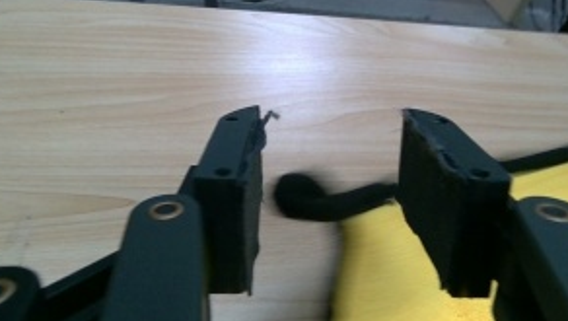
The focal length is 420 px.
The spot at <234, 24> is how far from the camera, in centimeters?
About 35.2 centimeters
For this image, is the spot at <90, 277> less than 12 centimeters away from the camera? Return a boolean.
True
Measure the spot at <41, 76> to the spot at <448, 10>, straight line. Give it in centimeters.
About 178.1 centimeters
